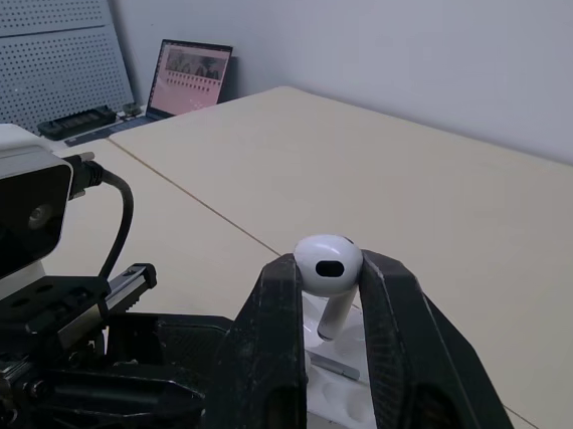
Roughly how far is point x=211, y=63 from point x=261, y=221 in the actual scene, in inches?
My estimate is 26.7 inches.
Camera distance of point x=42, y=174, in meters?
Roughly 0.119 meters from the viewpoint.
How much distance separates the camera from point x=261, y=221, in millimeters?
Somewhere near 431 millimeters.
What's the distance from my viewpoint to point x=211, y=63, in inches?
38.3 inches.
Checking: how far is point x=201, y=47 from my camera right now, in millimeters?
994 millimeters, roughly.
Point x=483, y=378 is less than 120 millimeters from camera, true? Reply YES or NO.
YES
